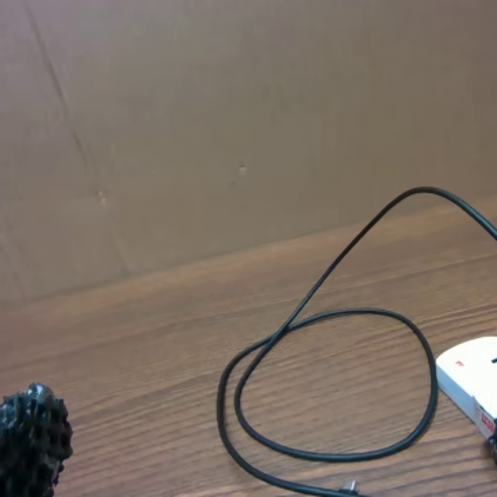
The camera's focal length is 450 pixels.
Q1. How far is the white power strip @ (489,367) in front of your fingers, counting only the direction they point?
A. 17.7 cm
B. 8.4 cm
C. 37.3 cm
A1. A. 17.7 cm

Q2. For the white power strip @ (489,367), what's the left/right correction for the gripper?
A. right by 13.8 cm
B. left by 13.8 cm
A2. A. right by 13.8 cm

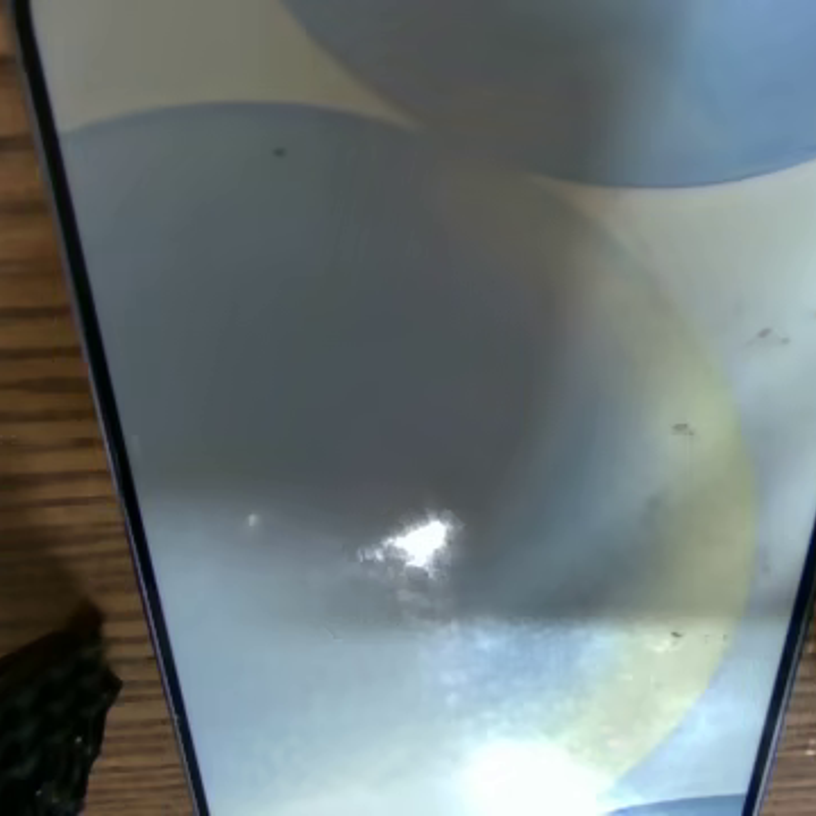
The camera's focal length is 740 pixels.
Q3. For the phone @ (483,236), what's the left/right correction for the gripper?
A3. right by 0.4 cm

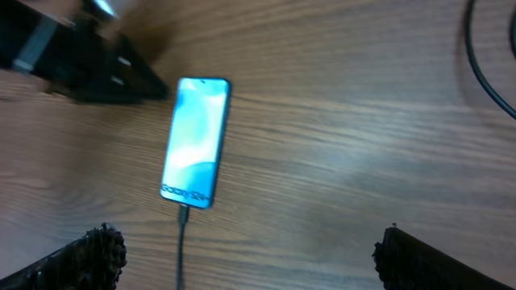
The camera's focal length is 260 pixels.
Q4. For the phone @ (199,113), what's the left/right correction for the gripper?
A. right by 7.1 cm
B. left by 7.1 cm
A4. B. left by 7.1 cm

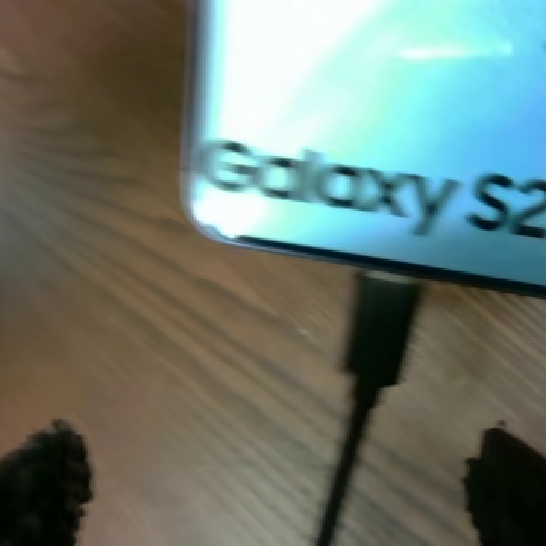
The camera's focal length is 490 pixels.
Q5. For the phone @ (439,138), what's the left/right correction for the gripper?
A. left by 2.2 cm
B. right by 2.2 cm
A5. B. right by 2.2 cm

